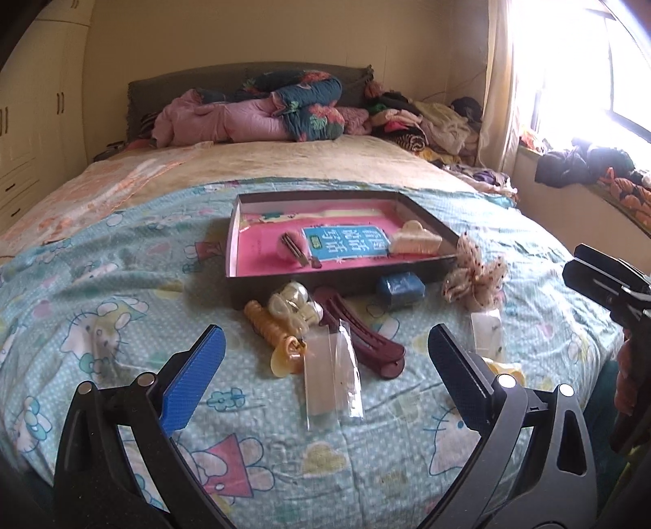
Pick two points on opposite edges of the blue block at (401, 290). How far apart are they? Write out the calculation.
Physical size ≈ 3.6 cm
Edges: (397, 273), (405, 307)
Size in pixels = √((405 − 397)² + (307 − 273)²) = 35 px
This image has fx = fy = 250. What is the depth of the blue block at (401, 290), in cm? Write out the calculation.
Depth = focal length × physical size ÷ size in pixels = 250 × 3.6 ÷ 35 = 25.7 cm
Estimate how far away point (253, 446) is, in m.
0.129
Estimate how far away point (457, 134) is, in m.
1.505
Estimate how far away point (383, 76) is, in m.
1.906
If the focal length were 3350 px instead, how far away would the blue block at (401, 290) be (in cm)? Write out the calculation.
Depth = focal length × physical size ÷ size in pixels = 3350 × 3.6 ÷ 35 = 344.6 cm
